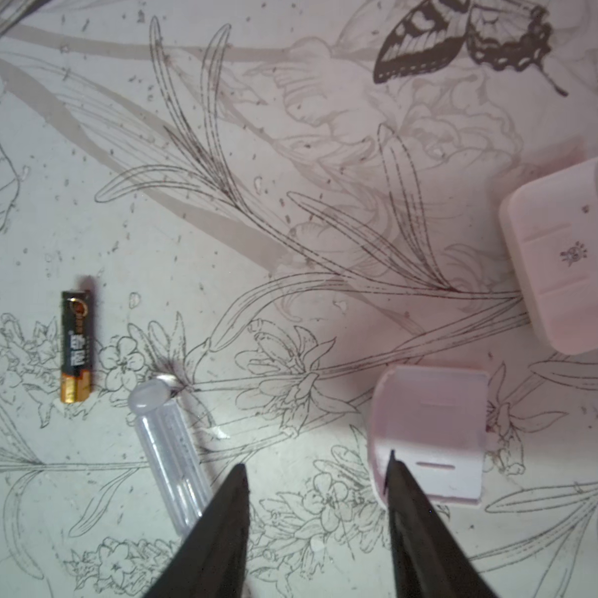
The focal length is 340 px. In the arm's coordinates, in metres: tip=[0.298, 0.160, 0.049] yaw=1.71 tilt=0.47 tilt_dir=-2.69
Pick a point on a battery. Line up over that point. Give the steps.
Battery: pixel (77, 300)
Where the gripper would land: (328, 423)
Gap right in the picture: about -0.101 m
Gap up in the picture: about 0.046 m
Picture right, in the arm's axes = (cos(yaw), sin(yaw)) = (cos(1.71), sin(1.71)) = (-0.139, 0.990)
Picture up, in the arm's axes = (-sin(yaw), cos(yaw)) = (-0.990, -0.139)
Move = gap right * picture right + gap up * picture up = -0.101 * (-0.139, 0.990) + 0.046 * (-0.990, -0.139) = (-0.032, -0.106) m
Goal = tip + move = (0.298, 0.160) + (-0.032, -0.106) = (0.266, 0.054) m
Distance to move = sqrt((-0.032)^2 + (-0.106)^2) = 0.111 m
Lined up before the move (within 0.02 m)? 0.111 >= 0.02, so no
